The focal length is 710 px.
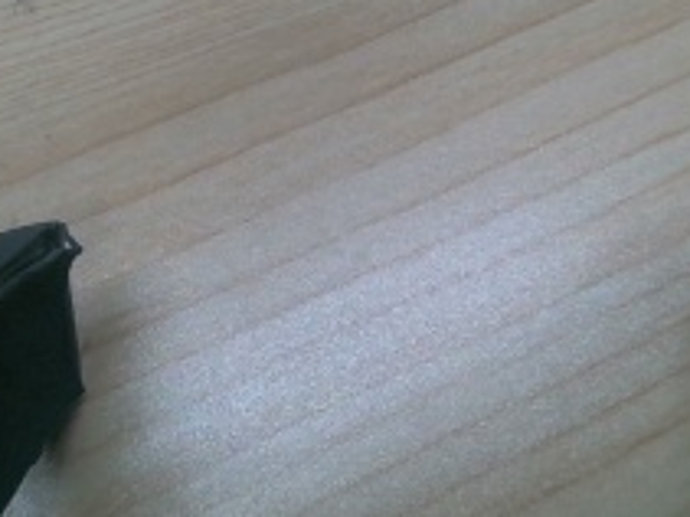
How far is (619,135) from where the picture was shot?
4.56 inches

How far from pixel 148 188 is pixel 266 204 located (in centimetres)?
1.9

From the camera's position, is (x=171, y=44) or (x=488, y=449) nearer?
(x=488, y=449)

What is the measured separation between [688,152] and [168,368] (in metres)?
0.088

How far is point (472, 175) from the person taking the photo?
4.44 inches

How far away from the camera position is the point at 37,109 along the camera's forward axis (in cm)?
11.6

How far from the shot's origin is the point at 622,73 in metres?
0.120

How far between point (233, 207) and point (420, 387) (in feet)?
0.128

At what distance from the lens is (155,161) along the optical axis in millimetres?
112

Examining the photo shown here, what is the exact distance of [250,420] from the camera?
3.90 inches

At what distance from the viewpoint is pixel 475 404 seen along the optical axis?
101 mm

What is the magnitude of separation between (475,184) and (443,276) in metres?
0.016

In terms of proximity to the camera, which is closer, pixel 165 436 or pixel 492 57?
pixel 165 436

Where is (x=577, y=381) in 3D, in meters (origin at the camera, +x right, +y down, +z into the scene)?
(0.033, 0.017, 0.102)

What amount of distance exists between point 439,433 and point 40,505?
0.054 meters

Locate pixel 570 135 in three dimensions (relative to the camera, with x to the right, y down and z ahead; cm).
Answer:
(3.7, -2.0, 11.6)

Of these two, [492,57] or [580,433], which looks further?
[492,57]

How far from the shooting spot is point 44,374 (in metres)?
0.080

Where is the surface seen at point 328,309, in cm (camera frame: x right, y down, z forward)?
(-0.2, 0.7, 10.5)

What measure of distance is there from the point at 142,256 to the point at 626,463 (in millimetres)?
75

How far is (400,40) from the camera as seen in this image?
12.1 cm
